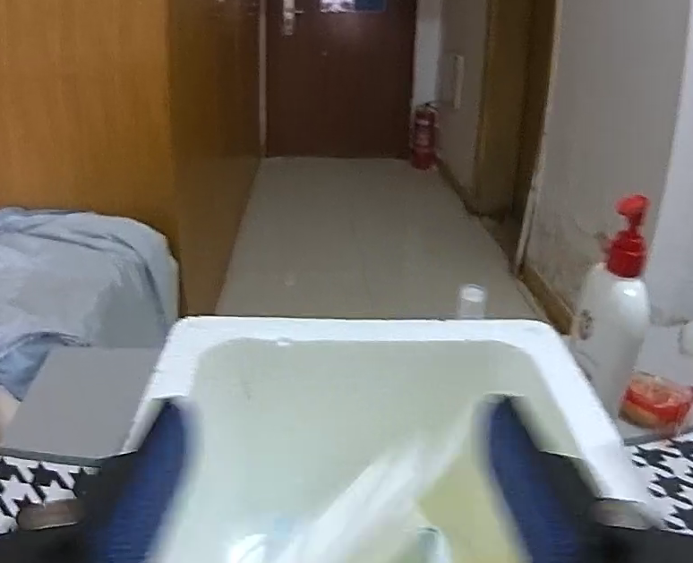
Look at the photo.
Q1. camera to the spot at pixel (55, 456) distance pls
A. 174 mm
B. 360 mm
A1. B

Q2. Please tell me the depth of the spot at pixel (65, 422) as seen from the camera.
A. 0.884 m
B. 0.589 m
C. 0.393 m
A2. C

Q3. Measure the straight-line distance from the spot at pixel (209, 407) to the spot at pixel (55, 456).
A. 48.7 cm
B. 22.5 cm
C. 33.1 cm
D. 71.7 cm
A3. B

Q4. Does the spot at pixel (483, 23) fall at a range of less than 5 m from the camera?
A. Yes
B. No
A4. A

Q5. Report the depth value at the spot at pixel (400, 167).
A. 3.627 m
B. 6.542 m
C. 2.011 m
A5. A

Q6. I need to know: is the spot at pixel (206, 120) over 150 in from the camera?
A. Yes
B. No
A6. B

